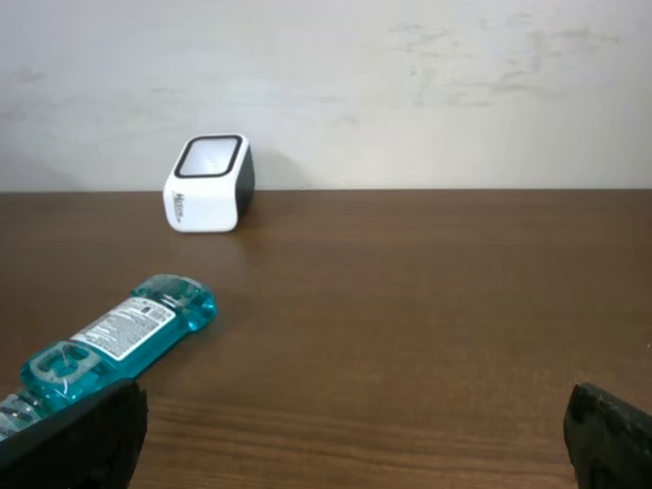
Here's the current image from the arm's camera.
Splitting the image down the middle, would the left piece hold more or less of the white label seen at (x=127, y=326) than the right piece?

more

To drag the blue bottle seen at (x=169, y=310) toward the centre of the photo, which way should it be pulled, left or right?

right

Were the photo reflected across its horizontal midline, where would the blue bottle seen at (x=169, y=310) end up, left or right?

left

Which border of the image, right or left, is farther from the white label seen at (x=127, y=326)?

right

